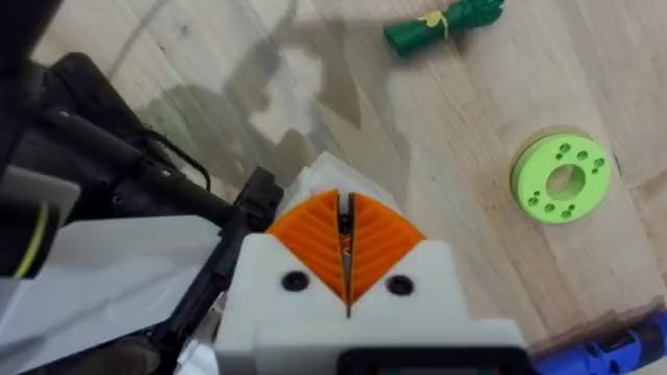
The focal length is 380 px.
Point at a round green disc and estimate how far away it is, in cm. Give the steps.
Position in the image: (566, 154)
Edges: (512, 178), (609, 178)
Size in the image = 609 - 512 = 97 px
Physical size: about 9.0 cm
Distance from the camera = focal length * physical size / size in the image = 380 * 9.0 / 97 = 35.3 cm
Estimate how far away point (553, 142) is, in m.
0.353
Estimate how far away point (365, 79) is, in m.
0.353
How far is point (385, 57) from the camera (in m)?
0.347
